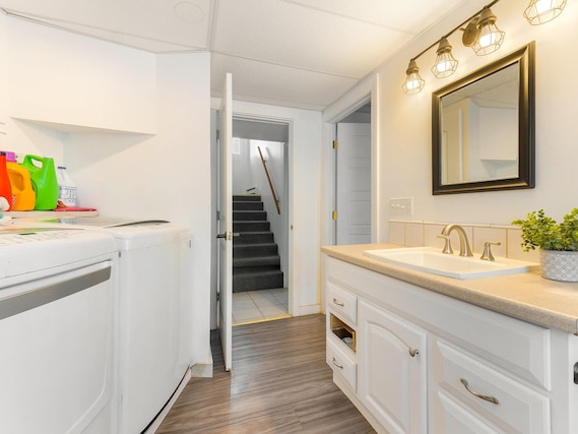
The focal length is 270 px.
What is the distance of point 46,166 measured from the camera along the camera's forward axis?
4.95 feet

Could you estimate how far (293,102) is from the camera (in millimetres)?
2565

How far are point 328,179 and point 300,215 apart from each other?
0.48 m

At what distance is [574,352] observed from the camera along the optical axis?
1.90 ft

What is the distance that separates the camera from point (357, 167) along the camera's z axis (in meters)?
2.79

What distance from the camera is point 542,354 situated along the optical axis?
609mm

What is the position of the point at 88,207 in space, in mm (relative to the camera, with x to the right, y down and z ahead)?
(-1286, -58, 1759)

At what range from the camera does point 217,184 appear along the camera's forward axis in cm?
244

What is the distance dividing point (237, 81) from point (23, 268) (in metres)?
1.97

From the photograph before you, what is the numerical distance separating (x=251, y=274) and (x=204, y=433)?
2.32 m

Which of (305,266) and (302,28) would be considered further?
(305,266)

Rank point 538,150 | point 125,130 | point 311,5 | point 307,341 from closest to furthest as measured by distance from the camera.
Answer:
1. point 538,150
2. point 311,5
3. point 125,130
4. point 307,341

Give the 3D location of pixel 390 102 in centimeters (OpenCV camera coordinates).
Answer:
(70, -79, 183)

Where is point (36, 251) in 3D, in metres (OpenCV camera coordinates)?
(-0.64, 0.09, 0.70)

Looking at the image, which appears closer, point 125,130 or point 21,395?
point 21,395

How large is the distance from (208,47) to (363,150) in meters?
1.72

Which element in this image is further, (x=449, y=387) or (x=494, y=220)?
(x=494, y=220)

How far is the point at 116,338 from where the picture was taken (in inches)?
41.8

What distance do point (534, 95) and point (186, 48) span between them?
186 cm

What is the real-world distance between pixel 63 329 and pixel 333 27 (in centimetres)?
181

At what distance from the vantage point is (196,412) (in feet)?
4.74

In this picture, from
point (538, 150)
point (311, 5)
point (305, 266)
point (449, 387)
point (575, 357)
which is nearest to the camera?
point (575, 357)

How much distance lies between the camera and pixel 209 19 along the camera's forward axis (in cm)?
146
